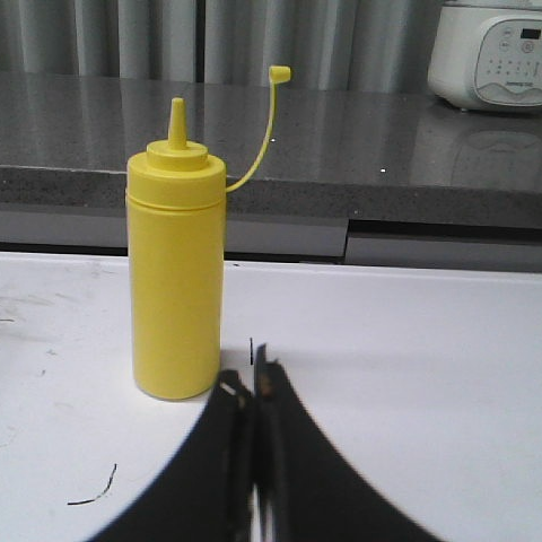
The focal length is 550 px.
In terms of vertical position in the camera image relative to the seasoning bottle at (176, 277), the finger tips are further down.
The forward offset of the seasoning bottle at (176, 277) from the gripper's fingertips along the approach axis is 224 millimeters.
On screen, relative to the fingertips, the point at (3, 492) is lower.
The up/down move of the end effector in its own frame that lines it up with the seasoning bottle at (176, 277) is 63 millimeters down.
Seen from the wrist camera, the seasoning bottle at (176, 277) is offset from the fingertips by 45 millimeters to the left.
